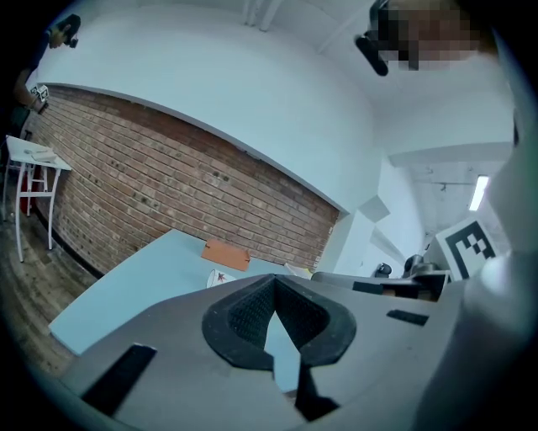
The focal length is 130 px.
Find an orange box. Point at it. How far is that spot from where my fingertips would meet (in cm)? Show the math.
Where the fingertips would meet: at (280, 272), depth ≈ 11.0 cm
Orange box: at (225, 252), depth ≈ 59.2 cm
Forward = object depth - fingertip depth = 59.2 - 11.0 = 48.2 cm
Right of the fingertips ≈ -23.4 cm
Down from the fingertips ≈ 13.8 cm
Total distance = sqrt(forward^2 + right^2 + down^2) = sqrt(48.2^2 + (-23.4)^2 + 13.8^2) = 55.3 cm
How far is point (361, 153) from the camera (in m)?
1.045
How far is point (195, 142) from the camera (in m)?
0.696
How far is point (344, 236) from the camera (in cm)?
102.5
